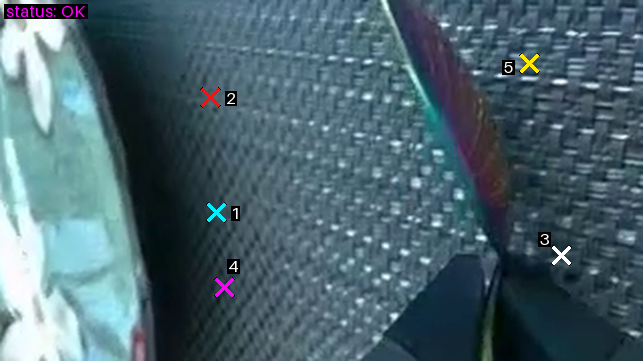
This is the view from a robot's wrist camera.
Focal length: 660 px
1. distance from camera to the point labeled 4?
8.1 inches
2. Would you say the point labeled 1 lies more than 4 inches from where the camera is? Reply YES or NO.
YES
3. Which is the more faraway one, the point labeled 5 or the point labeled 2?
the point labeled 2
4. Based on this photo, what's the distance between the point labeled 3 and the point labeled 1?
4.7 inches
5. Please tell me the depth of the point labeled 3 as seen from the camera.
4.3 inches
